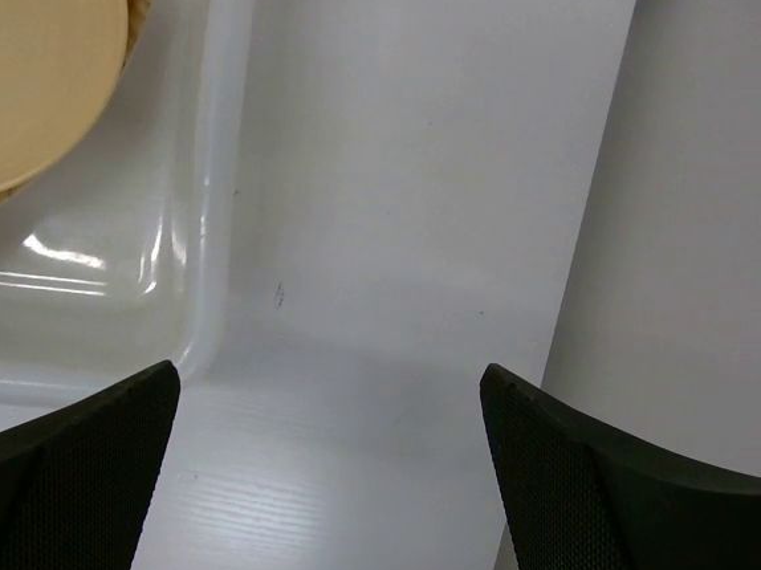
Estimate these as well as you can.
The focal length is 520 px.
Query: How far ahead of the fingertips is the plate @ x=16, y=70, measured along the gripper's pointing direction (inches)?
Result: About 7.5 in
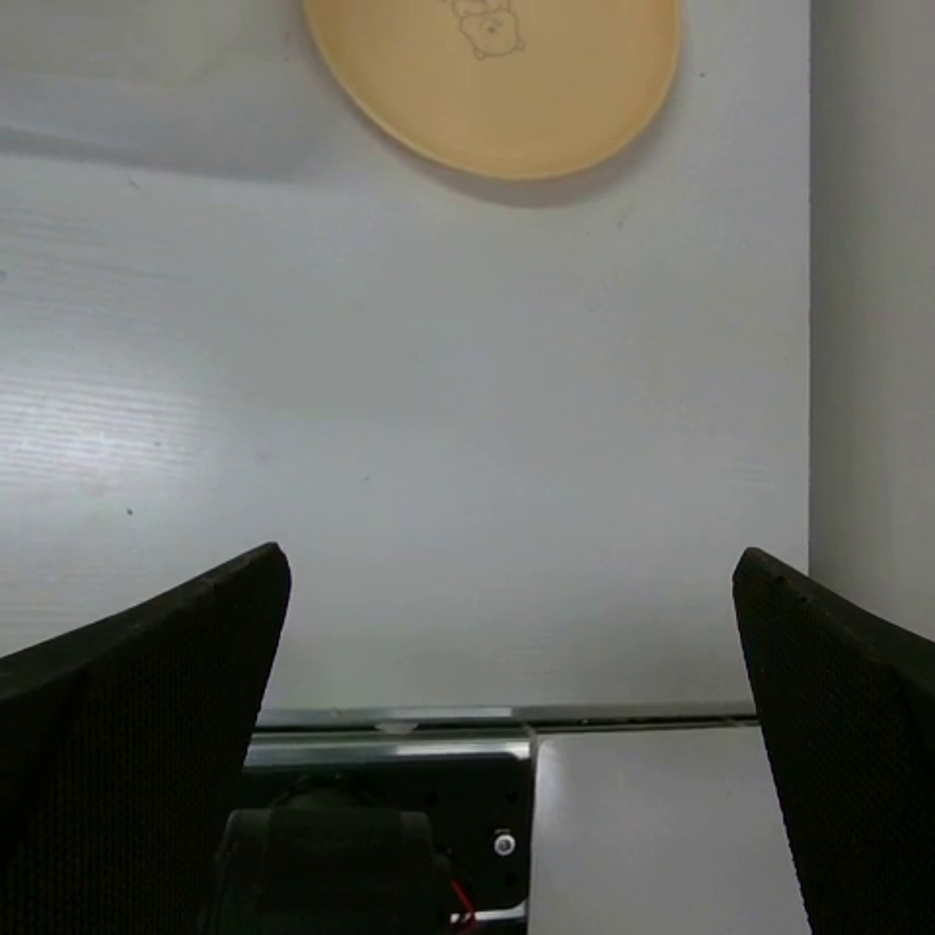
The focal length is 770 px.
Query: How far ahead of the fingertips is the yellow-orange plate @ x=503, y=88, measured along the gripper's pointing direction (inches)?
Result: About 13.0 in
